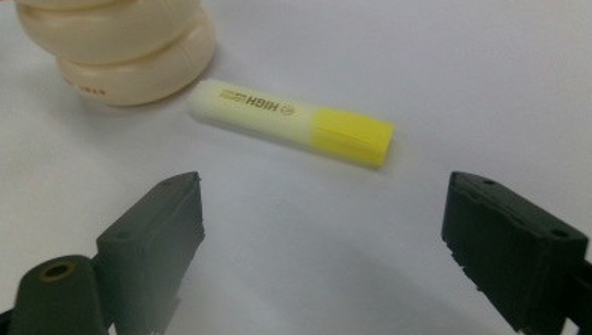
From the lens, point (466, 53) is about 0.217 m away.
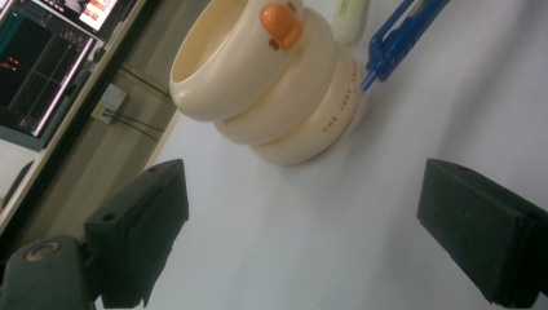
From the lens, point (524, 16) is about 0.144 m away.
